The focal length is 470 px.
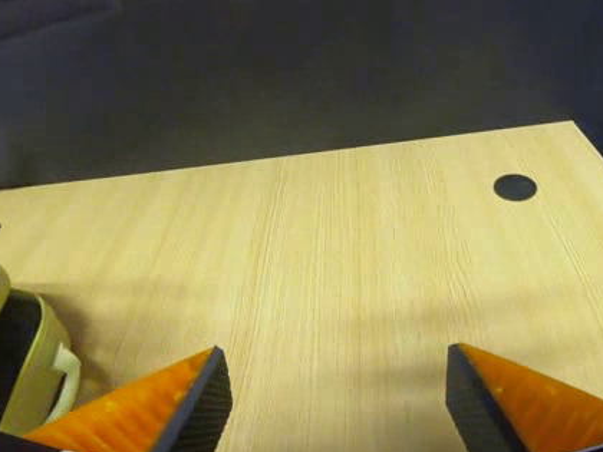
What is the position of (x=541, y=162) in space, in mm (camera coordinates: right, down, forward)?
(315, -90, 560)

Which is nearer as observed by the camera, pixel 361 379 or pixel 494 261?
pixel 361 379

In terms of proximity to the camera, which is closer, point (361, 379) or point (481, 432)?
point (481, 432)

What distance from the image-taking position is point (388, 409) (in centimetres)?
35.6

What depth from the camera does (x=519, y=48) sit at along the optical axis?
50.5 cm

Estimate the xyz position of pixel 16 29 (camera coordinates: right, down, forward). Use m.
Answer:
(-0.379, -0.285, 0.492)

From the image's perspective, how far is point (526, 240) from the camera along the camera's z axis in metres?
0.466

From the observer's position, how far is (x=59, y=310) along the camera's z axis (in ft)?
1.694

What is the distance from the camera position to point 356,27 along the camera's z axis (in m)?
0.500

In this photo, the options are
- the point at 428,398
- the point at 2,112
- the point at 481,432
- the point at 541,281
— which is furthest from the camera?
the point at 2,112

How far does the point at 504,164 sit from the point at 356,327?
322 mm

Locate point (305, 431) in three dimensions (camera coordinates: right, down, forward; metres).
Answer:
(0.002, 0.191, 0.355)

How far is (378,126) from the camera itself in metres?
0.629

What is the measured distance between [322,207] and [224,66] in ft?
0.764

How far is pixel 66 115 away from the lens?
62.8 centimetres

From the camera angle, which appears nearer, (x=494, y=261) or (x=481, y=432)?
(x=481, y=432)

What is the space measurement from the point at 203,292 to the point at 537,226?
37.5 centimetres

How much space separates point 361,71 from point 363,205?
0.189m

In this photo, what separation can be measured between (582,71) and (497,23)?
15.1cm

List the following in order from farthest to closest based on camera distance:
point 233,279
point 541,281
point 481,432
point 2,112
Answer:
point 2,112 > point 233,279 > point 541,281 > point 481,432

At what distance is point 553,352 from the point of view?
356 mm

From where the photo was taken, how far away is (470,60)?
529mm

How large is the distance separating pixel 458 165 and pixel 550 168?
4.83 inches
